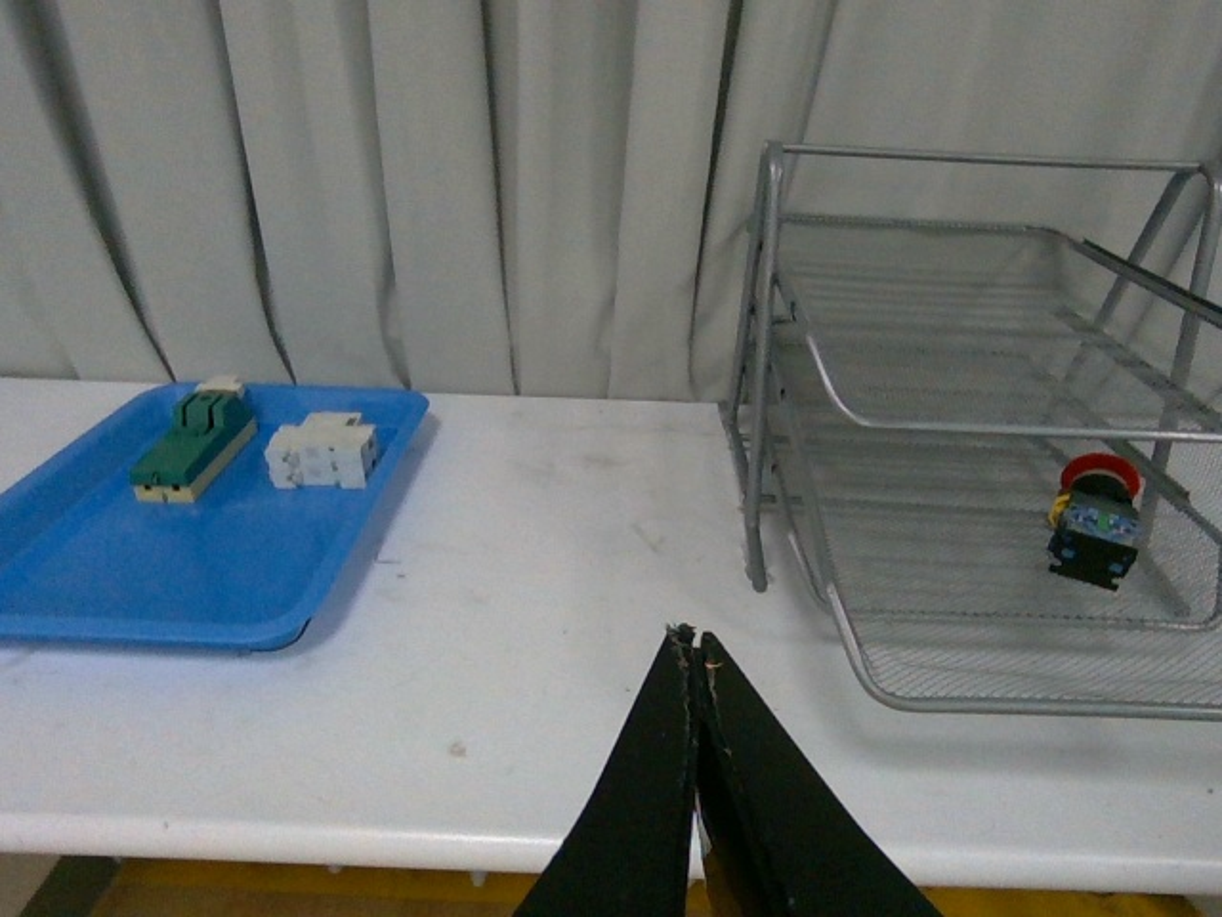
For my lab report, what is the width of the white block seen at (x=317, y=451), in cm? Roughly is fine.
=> That'd be about 9 cm.
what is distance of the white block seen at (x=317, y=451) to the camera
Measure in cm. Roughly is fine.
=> Looks like 61 cm.
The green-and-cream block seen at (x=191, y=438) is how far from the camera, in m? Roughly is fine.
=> Its depth is about 0.63 m.
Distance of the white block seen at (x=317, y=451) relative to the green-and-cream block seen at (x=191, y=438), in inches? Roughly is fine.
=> About 5 in apart.
